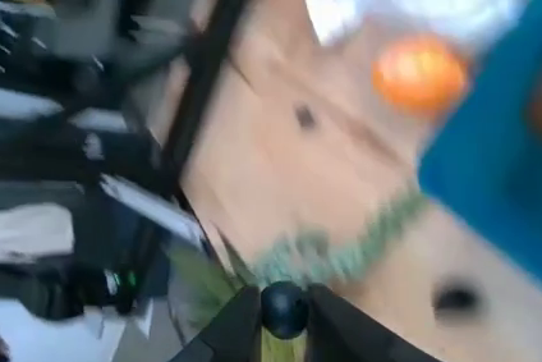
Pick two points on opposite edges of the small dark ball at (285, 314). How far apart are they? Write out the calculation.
Actual size ≈ 1.5 cm
Opposite edges: (285, 282), (285, 339)
Apparent size = 339 - 282 = 57 px
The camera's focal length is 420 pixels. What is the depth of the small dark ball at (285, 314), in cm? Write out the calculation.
Distance = focal length × actual size / apparent size = 420 × 1.5 / 57 = 11.1 cm
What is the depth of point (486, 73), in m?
0.196
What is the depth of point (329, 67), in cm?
37.2
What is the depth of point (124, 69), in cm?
49.6
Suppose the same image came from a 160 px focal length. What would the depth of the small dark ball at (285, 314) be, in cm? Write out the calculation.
Distance = focal length × actual size / apparent size = 160 × 1.5 / 57 = 4.2 cm
